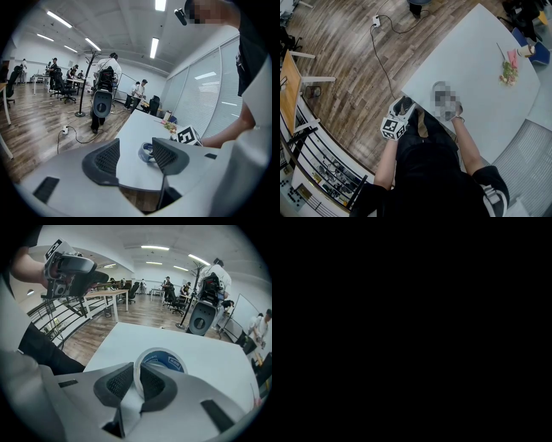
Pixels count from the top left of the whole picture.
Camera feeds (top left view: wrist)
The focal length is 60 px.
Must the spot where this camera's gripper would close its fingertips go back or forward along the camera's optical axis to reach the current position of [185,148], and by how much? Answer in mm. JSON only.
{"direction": "back", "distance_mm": 61}

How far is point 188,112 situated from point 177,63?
259.4 cm

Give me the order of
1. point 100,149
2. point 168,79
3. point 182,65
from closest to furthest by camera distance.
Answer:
point 100,149 → point 182,65 → point 168,79

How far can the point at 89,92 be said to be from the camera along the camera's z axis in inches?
134.77

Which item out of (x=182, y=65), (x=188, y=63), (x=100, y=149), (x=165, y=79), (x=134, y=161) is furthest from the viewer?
(x=165, y=79)

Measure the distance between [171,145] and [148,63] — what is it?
4321 mm

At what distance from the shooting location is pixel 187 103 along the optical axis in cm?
119.1

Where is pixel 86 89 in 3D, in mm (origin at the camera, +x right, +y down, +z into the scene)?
(-3537, -1319, 3719)

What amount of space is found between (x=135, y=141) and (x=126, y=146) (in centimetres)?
7.6

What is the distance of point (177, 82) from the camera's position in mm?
1962

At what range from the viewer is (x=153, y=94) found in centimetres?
374.6

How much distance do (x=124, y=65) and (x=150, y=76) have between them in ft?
6.187

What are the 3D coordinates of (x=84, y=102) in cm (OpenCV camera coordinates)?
(-218.7, -27.4, 227.2)

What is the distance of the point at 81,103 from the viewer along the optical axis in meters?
1.353

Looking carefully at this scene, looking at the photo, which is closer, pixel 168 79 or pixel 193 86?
pixel 193 86

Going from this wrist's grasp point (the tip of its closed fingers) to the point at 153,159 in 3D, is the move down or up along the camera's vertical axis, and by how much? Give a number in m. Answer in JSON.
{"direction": "down", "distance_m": 0.166}

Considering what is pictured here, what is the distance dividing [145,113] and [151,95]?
9.715 ft

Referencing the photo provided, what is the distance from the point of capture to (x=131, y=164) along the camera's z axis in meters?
0.204

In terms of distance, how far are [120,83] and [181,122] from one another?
395.7 cm

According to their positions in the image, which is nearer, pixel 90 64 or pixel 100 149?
pixel 100 149

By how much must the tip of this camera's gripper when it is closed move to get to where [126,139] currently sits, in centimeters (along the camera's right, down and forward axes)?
(-6.4, 12.5, 23.1)

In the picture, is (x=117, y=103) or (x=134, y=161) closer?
(x=134, y=161)

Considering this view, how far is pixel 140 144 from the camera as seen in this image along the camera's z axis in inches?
13.24

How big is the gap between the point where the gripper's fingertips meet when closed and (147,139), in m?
0.341

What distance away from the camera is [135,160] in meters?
0.229

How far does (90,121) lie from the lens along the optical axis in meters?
1.407

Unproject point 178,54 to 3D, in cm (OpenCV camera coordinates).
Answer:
(192.8, -251.2, 212.8)
